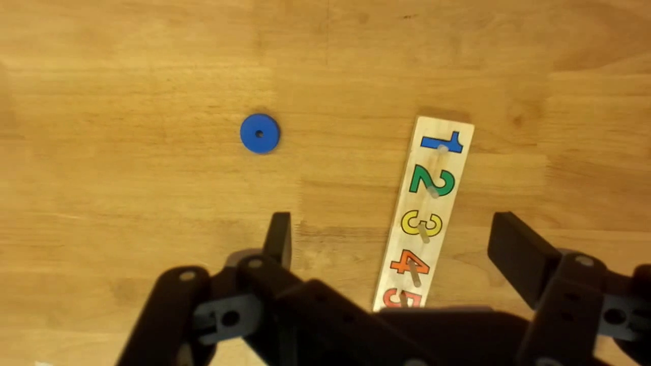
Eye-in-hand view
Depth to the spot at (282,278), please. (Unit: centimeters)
10.6
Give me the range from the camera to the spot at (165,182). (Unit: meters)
0.391
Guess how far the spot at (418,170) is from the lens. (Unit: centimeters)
36.5
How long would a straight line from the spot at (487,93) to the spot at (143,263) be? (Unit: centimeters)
40.4
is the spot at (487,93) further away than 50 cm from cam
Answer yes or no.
no
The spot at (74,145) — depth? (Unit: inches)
15.2
